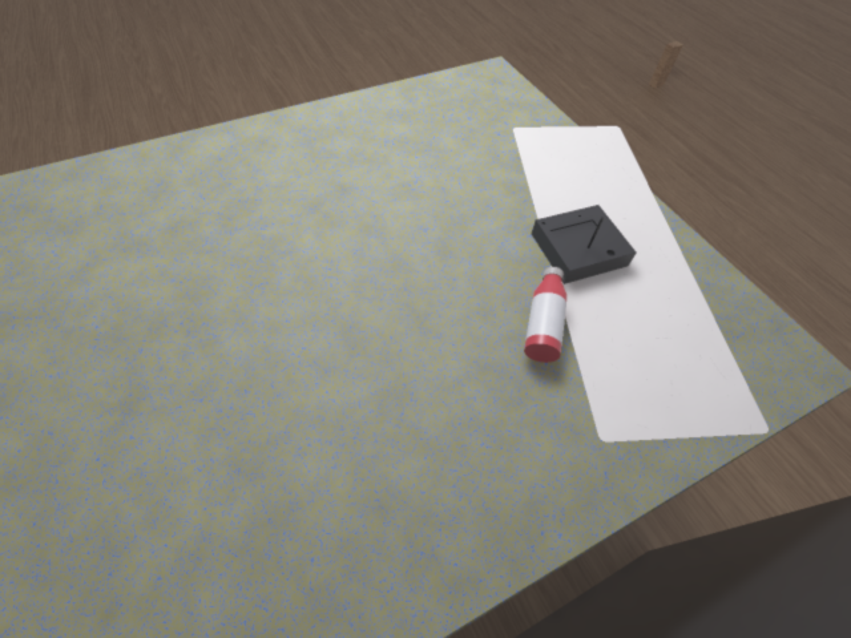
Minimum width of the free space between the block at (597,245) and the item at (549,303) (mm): 8
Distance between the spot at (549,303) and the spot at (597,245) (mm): 162
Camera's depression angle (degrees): 57
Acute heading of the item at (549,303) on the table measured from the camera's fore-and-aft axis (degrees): 13
